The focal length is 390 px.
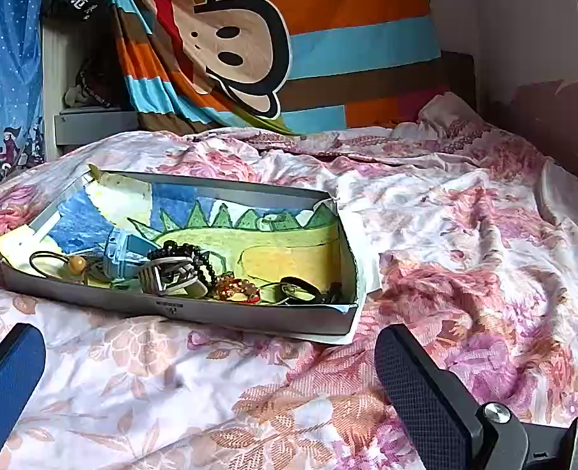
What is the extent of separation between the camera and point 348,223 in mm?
482

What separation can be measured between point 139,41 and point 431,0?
1.421 meters

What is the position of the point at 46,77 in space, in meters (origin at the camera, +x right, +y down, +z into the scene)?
(-0.947, -0.639, 1.264)

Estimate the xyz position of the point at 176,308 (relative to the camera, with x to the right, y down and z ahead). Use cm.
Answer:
(-9.6, 6.5, 32.8)

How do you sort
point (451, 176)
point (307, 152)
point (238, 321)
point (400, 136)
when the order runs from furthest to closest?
point (400, 136) > point (307, 152) > point (451, 176) > point (238, 321)

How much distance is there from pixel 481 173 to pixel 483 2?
4.094ft

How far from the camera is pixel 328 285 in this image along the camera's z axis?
16.12 inches

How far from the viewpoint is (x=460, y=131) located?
1428mm

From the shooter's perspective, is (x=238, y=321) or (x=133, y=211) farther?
(x=133, y=211)

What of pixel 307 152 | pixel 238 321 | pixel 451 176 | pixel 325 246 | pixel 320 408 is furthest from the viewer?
pixel 307 152

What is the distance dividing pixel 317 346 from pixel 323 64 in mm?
1553

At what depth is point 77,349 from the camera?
10.63 inches

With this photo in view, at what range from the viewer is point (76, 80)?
1.446m

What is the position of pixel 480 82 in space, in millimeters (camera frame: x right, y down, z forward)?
(1034, -749, 1766)

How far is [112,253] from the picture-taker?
35.0 cm

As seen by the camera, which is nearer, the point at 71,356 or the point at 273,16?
the point at 71,356

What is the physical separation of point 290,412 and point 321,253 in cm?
25.1

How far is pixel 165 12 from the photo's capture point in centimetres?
144.2

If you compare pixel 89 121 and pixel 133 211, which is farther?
pixel 89 121

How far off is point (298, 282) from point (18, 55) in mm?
1210

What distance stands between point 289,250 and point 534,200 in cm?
75.8

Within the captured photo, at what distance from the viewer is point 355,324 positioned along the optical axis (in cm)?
36.1

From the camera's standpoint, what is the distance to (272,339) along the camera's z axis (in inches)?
13.54
